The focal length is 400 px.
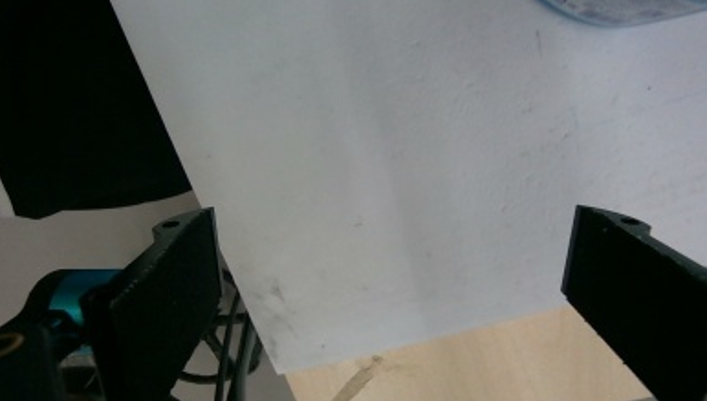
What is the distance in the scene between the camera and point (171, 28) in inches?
9.41

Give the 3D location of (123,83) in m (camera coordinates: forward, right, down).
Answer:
(0.329, -0.192, -0.098)

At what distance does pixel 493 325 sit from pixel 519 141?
0.477ft

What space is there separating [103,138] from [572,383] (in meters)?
0.452

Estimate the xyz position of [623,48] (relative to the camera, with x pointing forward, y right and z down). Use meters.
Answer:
(0.236, 0.160, -0.090)

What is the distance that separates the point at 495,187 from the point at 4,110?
387mm

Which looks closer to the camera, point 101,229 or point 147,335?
point 147,335

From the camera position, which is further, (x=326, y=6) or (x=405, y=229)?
(x=405, y=229)

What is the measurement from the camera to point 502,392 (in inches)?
12.93

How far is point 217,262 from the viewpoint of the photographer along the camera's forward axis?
4.32 inches

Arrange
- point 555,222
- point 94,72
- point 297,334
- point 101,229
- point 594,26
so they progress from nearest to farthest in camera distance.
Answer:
point 594,26 → point 555,222 → point 297,334 → point 94,72 → point 101,229

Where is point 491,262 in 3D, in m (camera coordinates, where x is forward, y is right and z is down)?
(0.277, 0.096, 0.043)

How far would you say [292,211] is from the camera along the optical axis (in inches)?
10.64

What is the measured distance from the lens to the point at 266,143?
0.258 metres

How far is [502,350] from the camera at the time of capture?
0.316 m

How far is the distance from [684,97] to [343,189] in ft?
0.710

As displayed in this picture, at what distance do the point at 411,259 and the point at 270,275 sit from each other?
101 mm

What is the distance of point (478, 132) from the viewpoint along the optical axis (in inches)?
9.92

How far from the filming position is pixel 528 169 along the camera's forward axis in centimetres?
25.8

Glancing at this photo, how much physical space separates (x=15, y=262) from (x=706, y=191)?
1.411 metres

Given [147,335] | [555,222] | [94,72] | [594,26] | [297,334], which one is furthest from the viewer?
[94,72]

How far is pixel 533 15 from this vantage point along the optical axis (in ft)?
0.760

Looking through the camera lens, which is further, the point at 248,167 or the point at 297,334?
the point at 297,334
